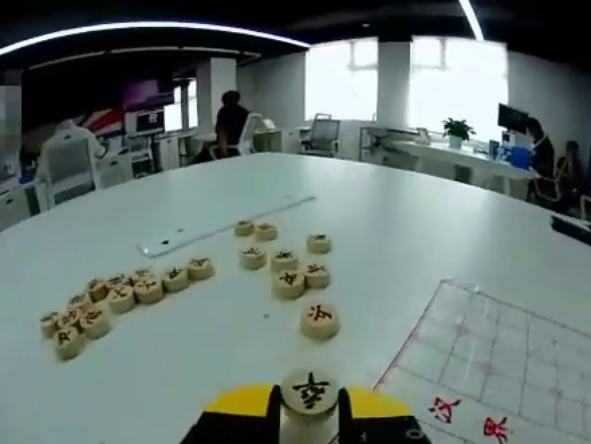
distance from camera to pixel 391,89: 443 centimetres
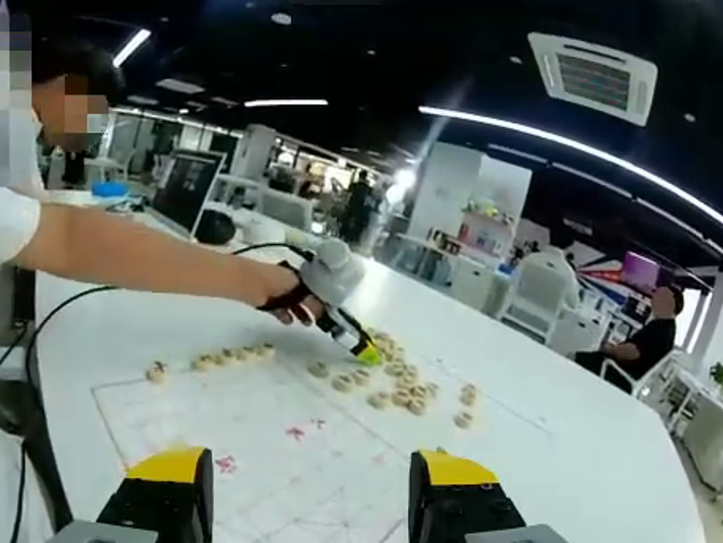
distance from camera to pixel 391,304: 88 centimetres
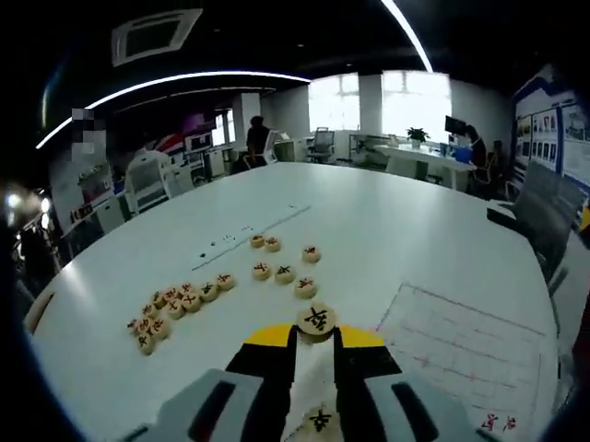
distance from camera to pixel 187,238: 37 centimetres
